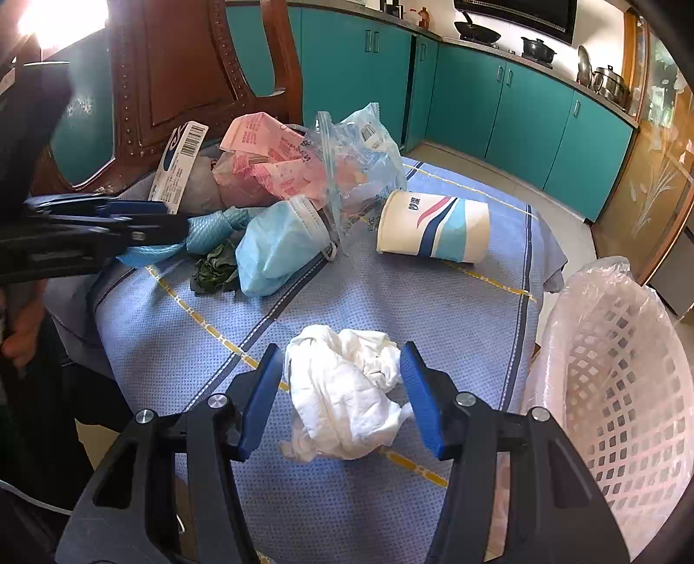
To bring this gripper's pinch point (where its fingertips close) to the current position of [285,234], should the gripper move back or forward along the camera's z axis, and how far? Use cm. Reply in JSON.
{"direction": "forward", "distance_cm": 3.9}

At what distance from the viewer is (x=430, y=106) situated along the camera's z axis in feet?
4.48

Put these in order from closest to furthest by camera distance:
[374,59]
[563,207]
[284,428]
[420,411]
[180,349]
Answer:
[420,411] < [284,428] < [180,349] < [374,59] < [563,207]

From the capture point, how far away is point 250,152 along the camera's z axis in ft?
0.66

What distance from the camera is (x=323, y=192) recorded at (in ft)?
0.69

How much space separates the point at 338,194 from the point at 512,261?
16.6 cm

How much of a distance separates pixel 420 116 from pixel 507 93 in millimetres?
573

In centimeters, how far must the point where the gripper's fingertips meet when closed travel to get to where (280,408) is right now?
5.0

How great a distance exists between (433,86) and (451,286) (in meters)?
1.68

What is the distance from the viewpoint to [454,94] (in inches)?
48.21

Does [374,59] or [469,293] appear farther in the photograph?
[374,59]

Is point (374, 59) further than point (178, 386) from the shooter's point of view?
Yes

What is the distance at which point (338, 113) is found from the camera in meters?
0.84

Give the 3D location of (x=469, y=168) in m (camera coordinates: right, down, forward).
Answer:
(0.752, -0.677, 1.373)

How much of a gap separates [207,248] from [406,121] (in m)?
1.39

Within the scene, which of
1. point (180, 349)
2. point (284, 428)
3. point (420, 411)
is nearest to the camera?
point (420, 411)

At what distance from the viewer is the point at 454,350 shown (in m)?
0.16

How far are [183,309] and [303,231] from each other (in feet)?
0.37

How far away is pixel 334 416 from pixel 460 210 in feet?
0.57

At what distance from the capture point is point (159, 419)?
0.207 feet

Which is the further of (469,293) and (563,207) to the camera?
(563,207)

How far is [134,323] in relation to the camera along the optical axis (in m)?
0.17

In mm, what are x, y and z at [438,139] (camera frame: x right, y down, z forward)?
(618, -932, 1498)

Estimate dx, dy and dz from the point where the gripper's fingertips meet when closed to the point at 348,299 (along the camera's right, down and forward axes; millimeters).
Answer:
(2, -24, 54)

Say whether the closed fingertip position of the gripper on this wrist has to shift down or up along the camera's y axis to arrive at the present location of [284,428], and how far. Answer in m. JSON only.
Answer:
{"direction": "down", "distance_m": 0.042}

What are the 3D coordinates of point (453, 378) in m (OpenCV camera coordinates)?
(0.066, 0.058, 0.144)

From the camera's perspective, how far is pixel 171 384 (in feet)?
0.45
